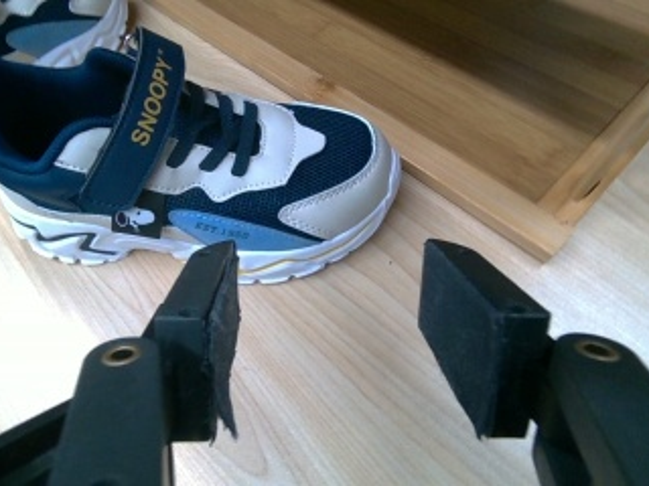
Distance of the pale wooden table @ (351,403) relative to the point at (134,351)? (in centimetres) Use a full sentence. Between the point at (134,351) and the pale wooden table @ (351,403), the distance is 15.2 centimetres.
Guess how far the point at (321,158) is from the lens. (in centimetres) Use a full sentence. The camera is separated from the point at (321,158) by 20.7 centimetres.
